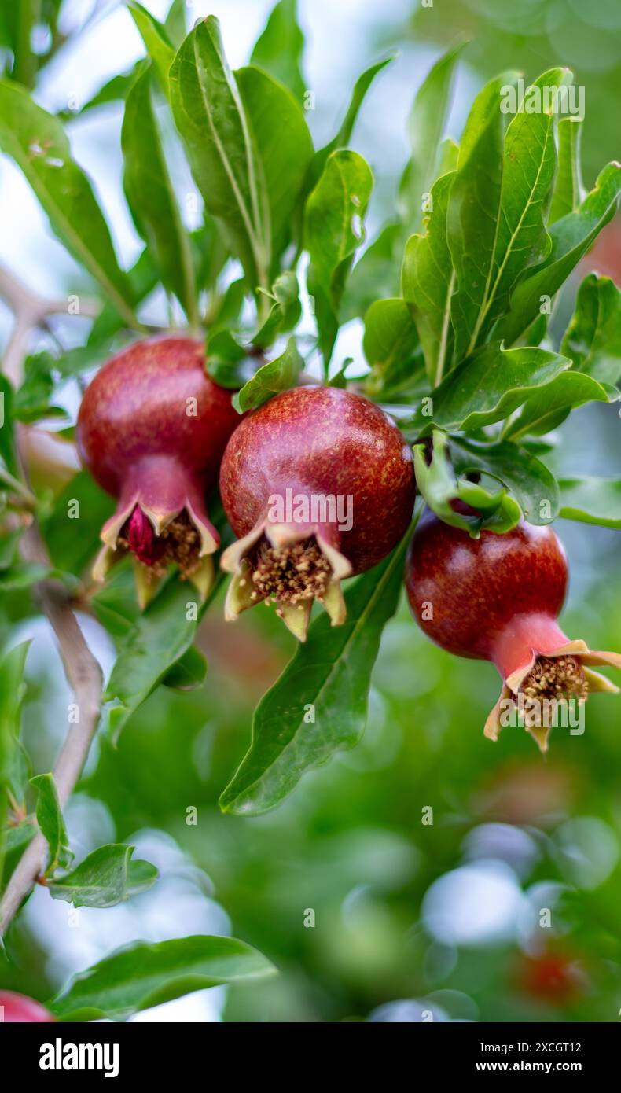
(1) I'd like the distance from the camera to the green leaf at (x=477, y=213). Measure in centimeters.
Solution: About 33.2 centimeters from the camera.
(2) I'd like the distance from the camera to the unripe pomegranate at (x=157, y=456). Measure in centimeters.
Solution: About 36.3 centimeters from the camera.
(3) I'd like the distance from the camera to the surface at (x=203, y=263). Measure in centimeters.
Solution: About 42.5 centimeters from the camera.
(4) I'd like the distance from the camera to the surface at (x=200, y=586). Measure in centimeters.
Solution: About 36.7 centimeters from the camera.
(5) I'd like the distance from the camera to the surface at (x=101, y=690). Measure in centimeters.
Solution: About 37.5 centimeters from the camera.
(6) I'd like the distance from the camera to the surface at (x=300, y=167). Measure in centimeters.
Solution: About 37.9 centimeters from the camera.
